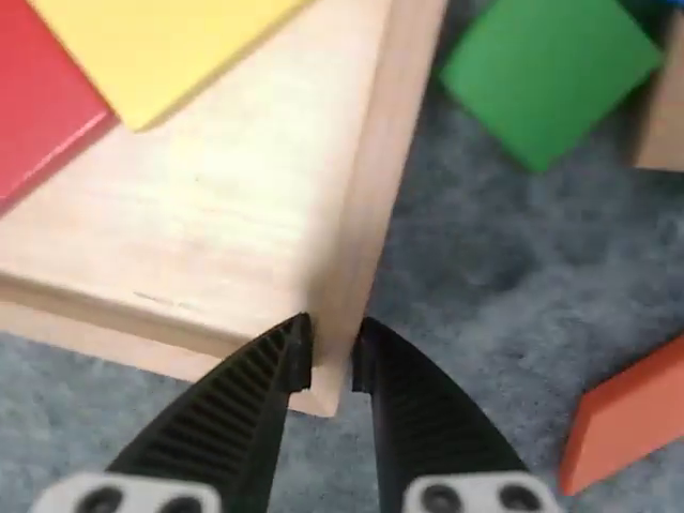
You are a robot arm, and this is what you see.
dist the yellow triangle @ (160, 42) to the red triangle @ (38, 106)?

33mm

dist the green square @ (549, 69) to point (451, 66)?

22mm

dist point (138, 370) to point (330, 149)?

91mm

